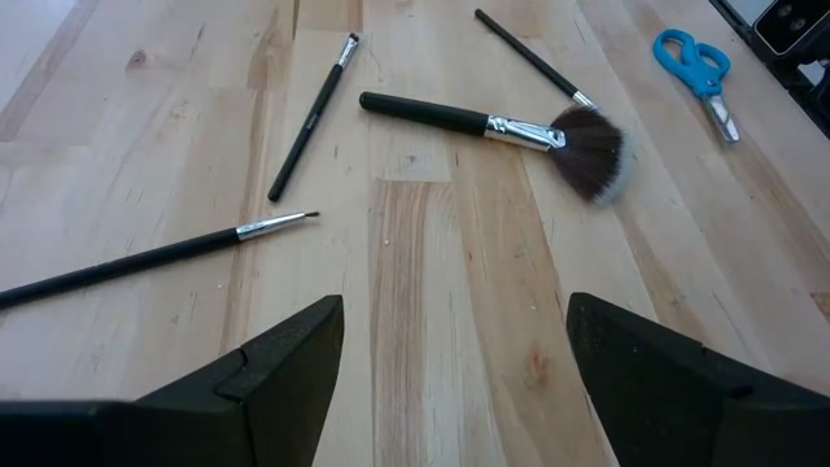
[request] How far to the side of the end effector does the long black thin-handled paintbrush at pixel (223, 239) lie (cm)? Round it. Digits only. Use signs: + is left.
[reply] +9
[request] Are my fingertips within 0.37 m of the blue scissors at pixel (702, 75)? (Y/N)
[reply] Y
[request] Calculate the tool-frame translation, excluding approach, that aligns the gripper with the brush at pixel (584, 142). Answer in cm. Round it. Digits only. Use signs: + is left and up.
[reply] (-8, +3)
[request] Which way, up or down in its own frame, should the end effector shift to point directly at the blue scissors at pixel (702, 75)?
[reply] up
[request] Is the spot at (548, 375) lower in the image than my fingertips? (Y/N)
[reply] Y
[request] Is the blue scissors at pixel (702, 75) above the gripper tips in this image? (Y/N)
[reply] Y
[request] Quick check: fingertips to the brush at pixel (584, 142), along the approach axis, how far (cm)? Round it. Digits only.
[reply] 13
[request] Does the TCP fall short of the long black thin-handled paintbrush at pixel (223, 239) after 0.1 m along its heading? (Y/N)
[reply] N
